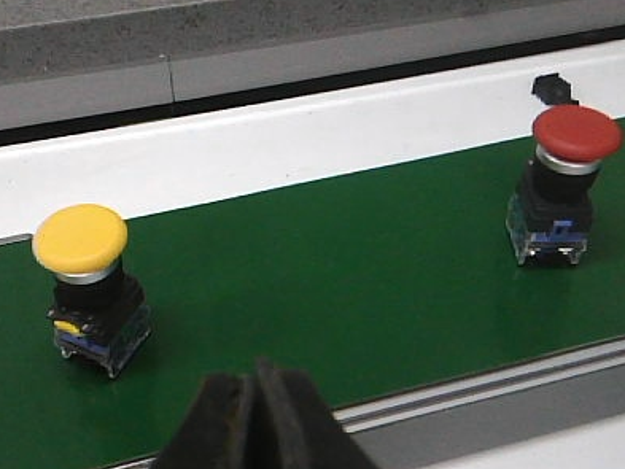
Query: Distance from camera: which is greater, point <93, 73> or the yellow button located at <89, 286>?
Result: point <93, 73>
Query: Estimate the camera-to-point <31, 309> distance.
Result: 38.0 cm
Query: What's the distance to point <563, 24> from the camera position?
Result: 67.4 cm
